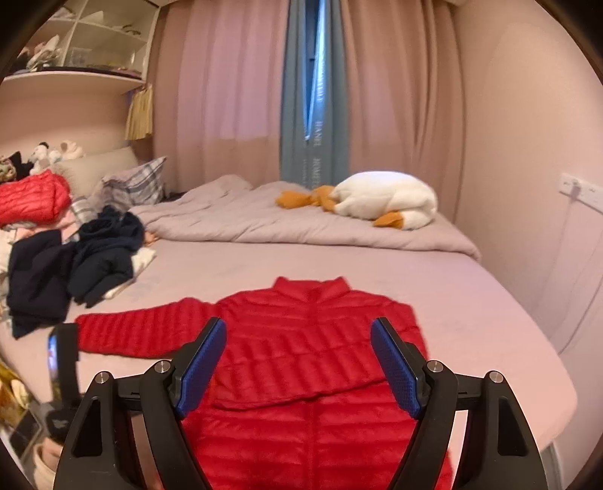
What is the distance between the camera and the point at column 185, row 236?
In camera coordinates, the point at column 185, row 236 has a depth of 87.3 cm.

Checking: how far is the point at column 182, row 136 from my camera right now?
The point at column 182, row 136 appears at a camera distance of 135.4 cm.

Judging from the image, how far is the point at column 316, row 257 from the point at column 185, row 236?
Between the point at column 316, row 257 and the point at column 185, row 236, the distance is 54.3 cm.

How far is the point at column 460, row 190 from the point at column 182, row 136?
The straight-line distance between the point at column 460, row 190 and the point at column 182, row 136 is 205.4 cm.

